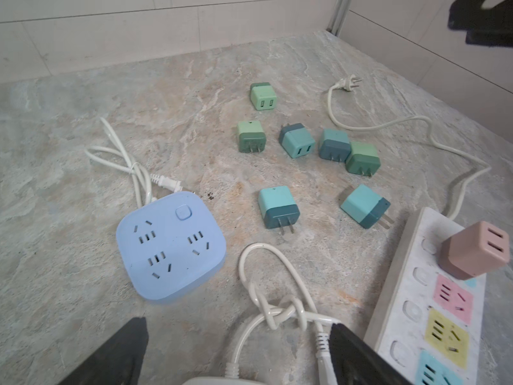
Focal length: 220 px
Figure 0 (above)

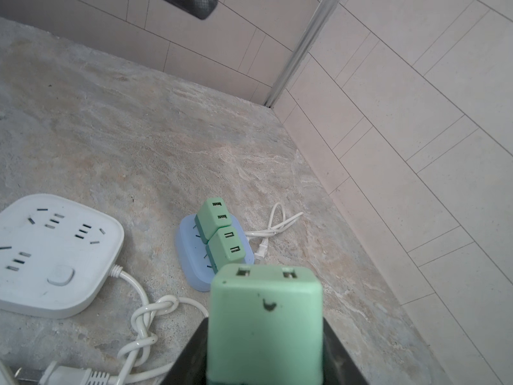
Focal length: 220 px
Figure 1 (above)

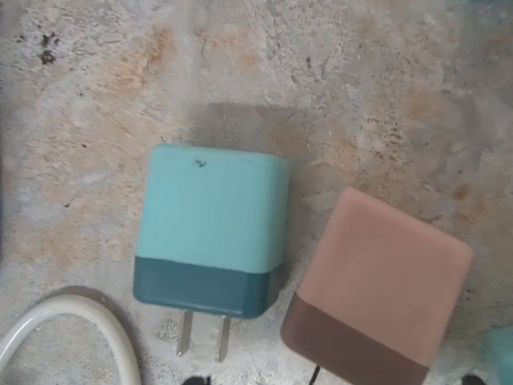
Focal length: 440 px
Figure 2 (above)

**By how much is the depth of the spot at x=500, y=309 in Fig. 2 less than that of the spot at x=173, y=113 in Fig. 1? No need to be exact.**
13 inches.

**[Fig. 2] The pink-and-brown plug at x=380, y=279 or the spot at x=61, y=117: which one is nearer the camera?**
The pink-and-brown plug at x=380, y=279.

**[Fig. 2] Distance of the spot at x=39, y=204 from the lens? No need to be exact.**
Approx. 7 inches.

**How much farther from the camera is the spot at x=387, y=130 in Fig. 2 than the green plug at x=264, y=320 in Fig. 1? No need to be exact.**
3 inches.

